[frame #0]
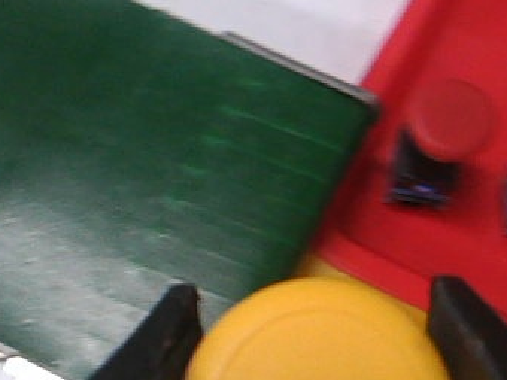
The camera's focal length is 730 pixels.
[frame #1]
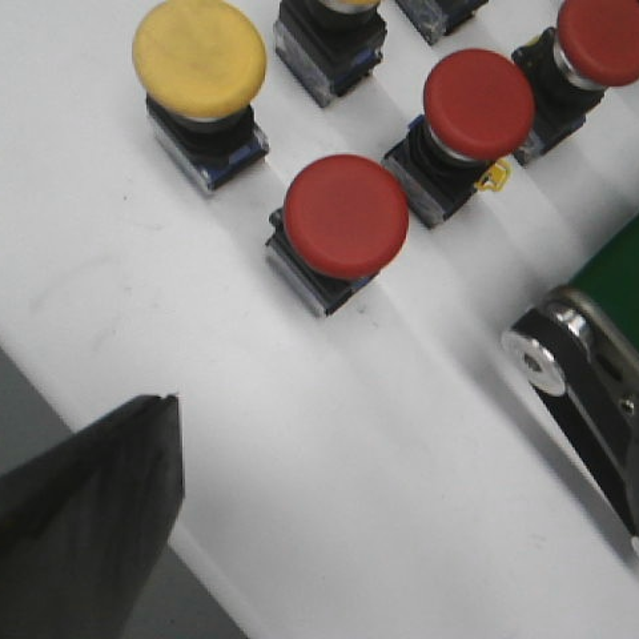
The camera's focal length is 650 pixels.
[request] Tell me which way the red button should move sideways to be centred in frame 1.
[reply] left
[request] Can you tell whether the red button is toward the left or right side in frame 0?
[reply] right
